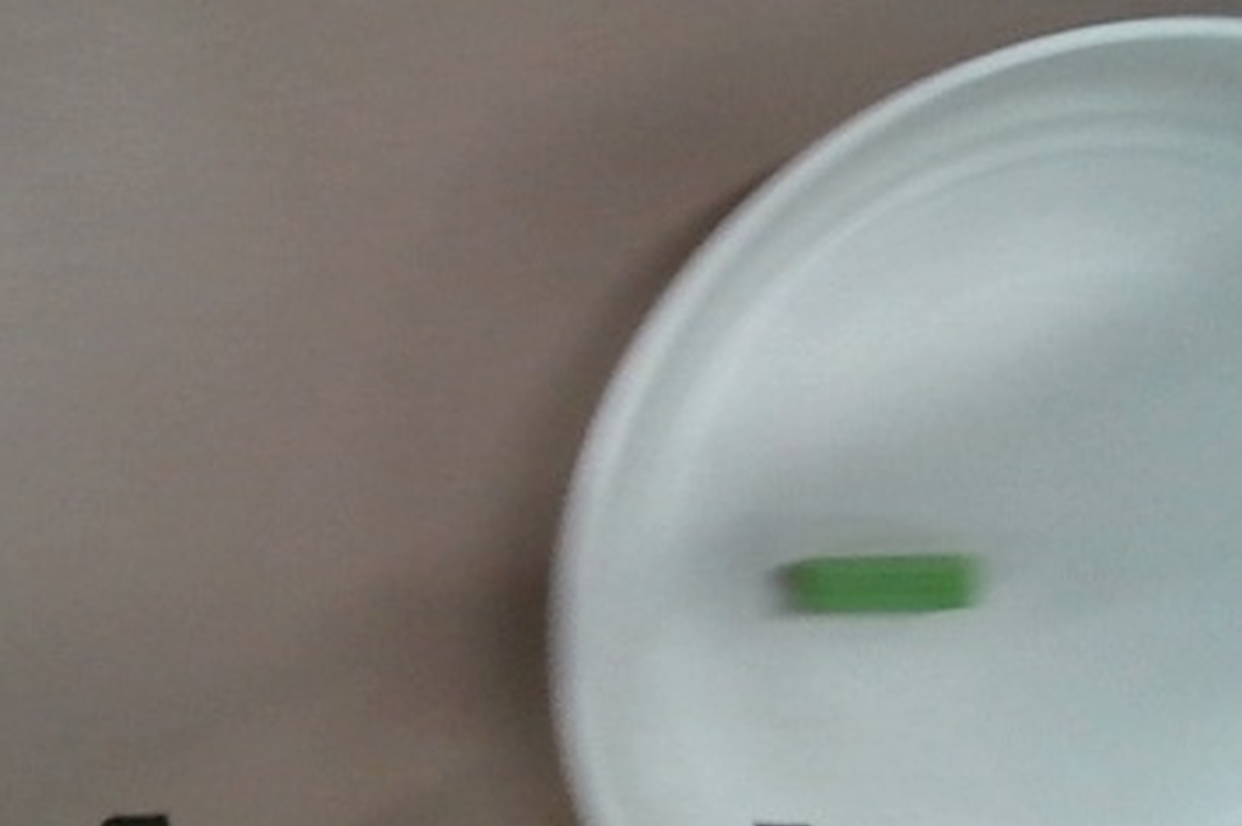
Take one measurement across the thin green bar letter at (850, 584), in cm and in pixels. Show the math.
Physical span ~ 3.7 cm
Opposite edges: (774, 584), (981, 584)
Span in the image = 981 - 774 = 207 px
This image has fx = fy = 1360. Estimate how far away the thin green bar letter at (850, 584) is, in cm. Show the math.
Depth = focal length * physical span / span in the image = 1360 * 3.7 / 207 = 24.3 cm
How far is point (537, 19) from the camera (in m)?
0.229
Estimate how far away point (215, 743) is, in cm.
25.0
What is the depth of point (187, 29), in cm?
22.7
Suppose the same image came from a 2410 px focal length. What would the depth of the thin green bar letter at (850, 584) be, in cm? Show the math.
Depth = focal length * physical span / span in the image = 2410 * 3.7 / 207 = 43.1 cm
